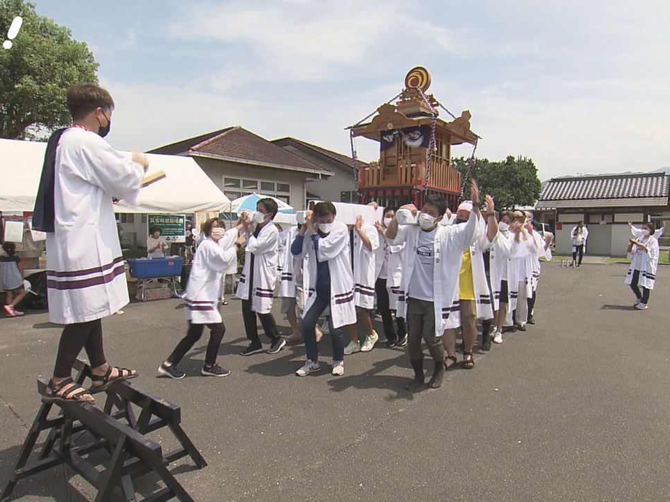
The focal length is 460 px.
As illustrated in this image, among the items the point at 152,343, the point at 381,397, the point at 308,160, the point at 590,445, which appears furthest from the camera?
the point at 308,160

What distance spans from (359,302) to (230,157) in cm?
1175

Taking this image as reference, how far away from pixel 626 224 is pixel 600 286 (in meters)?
14.3

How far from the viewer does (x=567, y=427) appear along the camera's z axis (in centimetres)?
383

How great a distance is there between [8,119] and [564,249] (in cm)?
2658

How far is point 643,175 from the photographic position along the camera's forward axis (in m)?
25.6

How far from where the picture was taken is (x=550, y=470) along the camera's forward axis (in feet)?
10.5

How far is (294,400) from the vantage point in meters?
4.57

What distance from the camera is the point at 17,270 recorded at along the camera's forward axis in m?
9.12

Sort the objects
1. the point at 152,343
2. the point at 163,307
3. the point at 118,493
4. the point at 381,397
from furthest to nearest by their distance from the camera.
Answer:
the point at 163,307 > the point at 152,343 > the point at 381,397 > the point at 118,493

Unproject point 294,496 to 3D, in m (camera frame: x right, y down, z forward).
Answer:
(-0.26, 1.60, 3.02)

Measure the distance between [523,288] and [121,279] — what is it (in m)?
6.14

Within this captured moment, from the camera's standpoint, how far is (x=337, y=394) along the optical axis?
4694 millimetres

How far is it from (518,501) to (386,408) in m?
1.63

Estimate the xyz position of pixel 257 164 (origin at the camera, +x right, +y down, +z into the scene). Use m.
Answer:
(-2.88, -3.27, 17.50)

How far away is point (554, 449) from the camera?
11.4 ft

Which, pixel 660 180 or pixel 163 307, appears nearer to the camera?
pixel 163 307

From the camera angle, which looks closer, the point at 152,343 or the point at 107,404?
the point at 107,404

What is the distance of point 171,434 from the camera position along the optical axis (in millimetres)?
3940

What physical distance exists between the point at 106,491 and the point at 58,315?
1.04m

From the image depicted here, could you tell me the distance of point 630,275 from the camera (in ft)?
30.7

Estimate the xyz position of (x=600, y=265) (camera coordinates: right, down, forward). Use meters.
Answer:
(11.31, 0.61, 18.99)

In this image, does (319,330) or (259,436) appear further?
(319,330)
